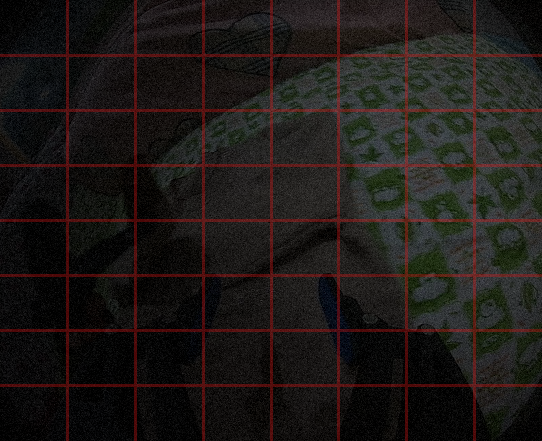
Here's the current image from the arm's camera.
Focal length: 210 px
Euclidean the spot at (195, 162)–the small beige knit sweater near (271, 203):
245 mm
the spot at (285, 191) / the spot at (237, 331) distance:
163 mm
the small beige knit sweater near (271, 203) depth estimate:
246 mm
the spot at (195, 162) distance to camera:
404 mm
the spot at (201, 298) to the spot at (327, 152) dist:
200 mm
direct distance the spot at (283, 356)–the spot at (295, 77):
445 mm
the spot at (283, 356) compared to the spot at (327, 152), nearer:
The spot at (283, 356)
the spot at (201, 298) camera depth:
92 mm
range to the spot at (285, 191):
242 mm
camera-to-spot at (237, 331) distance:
191 mm
